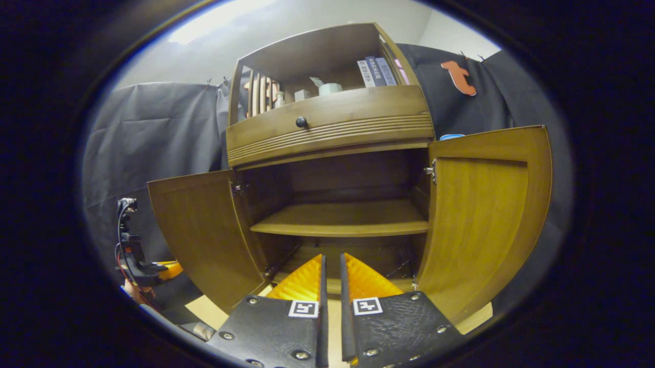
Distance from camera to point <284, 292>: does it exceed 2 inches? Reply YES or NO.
YES

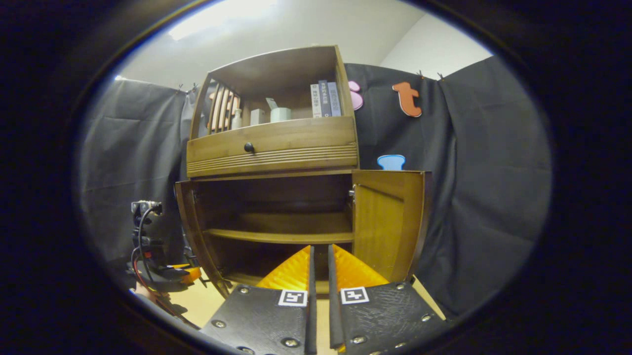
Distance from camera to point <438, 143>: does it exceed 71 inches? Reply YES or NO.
NO

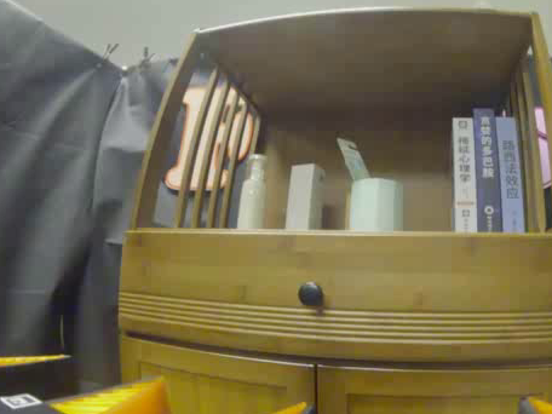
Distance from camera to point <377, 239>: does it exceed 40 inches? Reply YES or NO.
NO

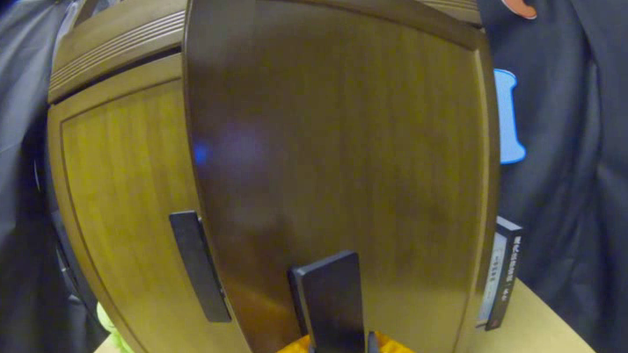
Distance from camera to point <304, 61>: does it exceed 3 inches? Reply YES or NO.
YES

